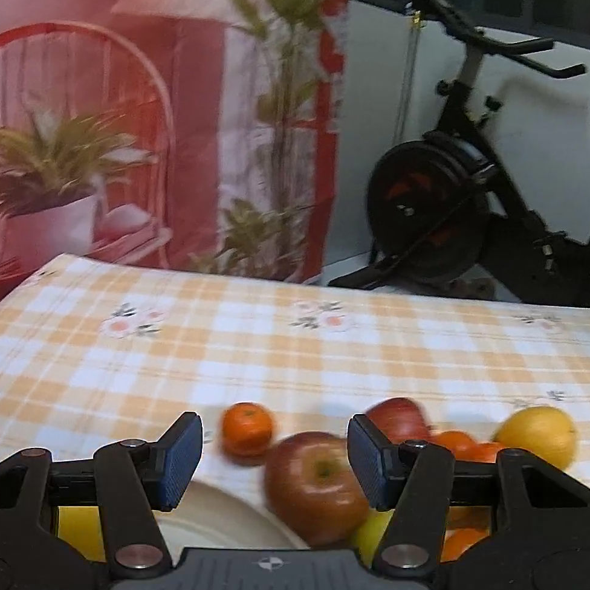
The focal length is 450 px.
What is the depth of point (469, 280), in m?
1.470
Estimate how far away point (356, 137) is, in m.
1.478
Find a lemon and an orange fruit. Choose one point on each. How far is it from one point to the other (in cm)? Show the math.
Lemon: pixel (545, 431), depth ≈ 25.5 cm
Orange fruit: pixel (246, 426), depth ≈ 28.8 cm
Gap in the image plane ≈ 20.0 cm
Depth gap = 28.8 - 25.5 = 3.3 cm
Distance = sqrt(gap in the image plane^2 + depth gap^2) = sqrt(20.0^2 + 3.3^2) = 20.3 cm
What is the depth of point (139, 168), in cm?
64.0
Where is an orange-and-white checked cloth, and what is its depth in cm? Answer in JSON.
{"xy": [92, 355], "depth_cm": 38.0}
